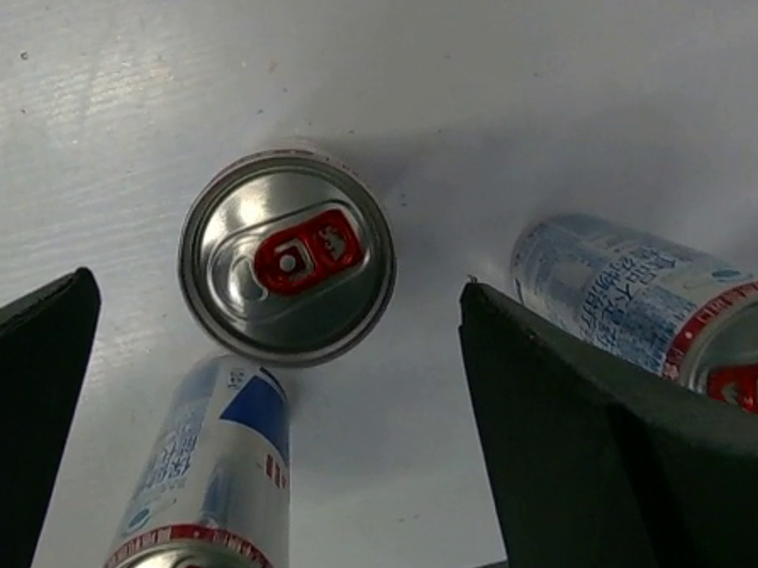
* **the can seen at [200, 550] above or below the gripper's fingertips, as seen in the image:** below
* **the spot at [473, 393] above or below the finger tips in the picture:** below
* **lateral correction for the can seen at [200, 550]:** left
